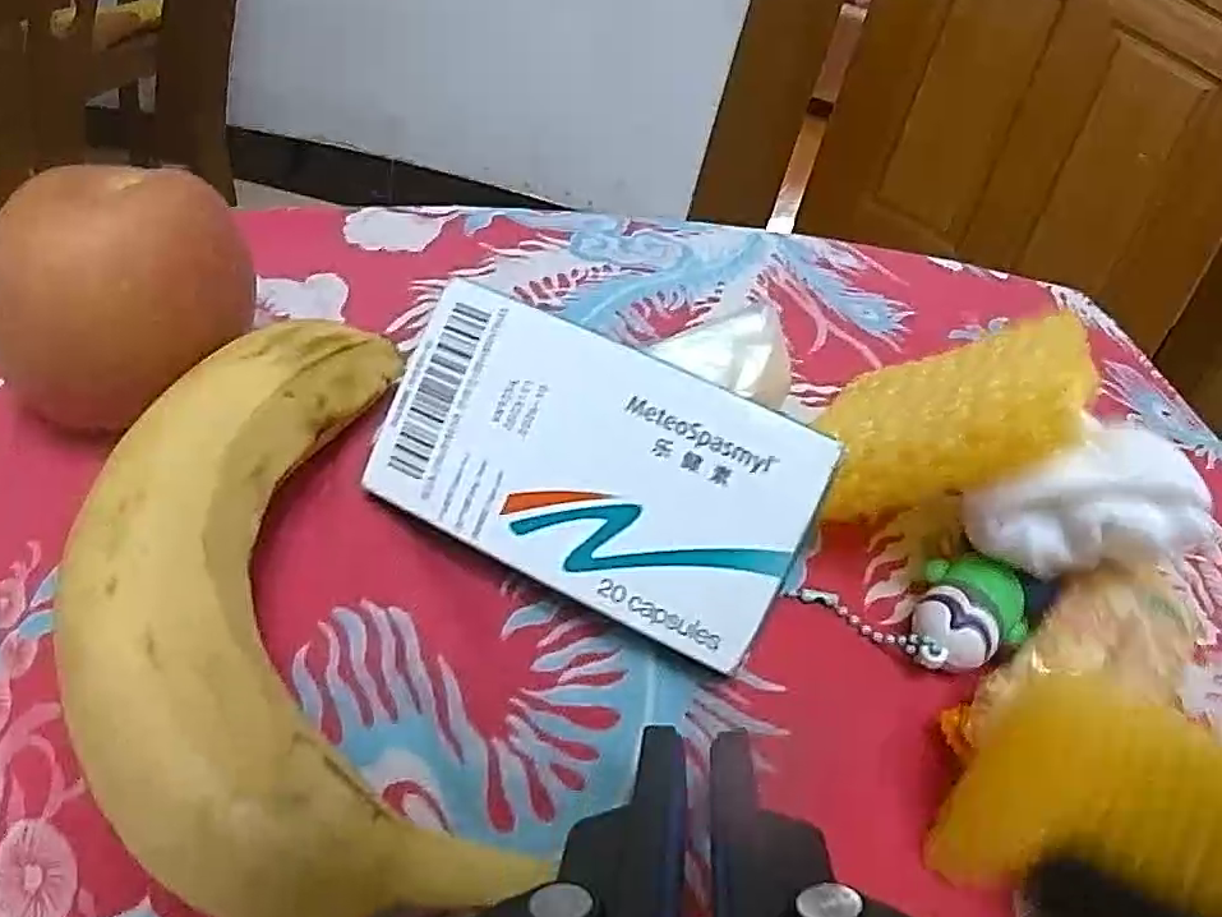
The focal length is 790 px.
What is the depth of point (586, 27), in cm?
102.7
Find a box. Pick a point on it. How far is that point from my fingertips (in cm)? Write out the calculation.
Where the fingertips would meet: pixel (703, 754), depth: about 13.1 cm
Box: pixel (607, 492), depth: about 14.8 cm
Forward = object depth - fingertip depth = 14.8 - 13.1 = 1.7 cm
Right of the fingertips: about -1.8 cm
Down from the fingertips: about -4.6 cm
Straight-line distance = sqrt(forward^2 + right^2 + down^2) = sqrt(1.7^2 + (-1.8)^2 + (-4.6)^2) = 5.2 cm
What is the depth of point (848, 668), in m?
0.17
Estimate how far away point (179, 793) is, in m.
0.09
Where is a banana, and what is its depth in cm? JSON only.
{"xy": [192, 626], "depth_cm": 10.0}
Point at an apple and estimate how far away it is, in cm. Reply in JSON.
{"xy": [115, 294], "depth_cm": 12.5}
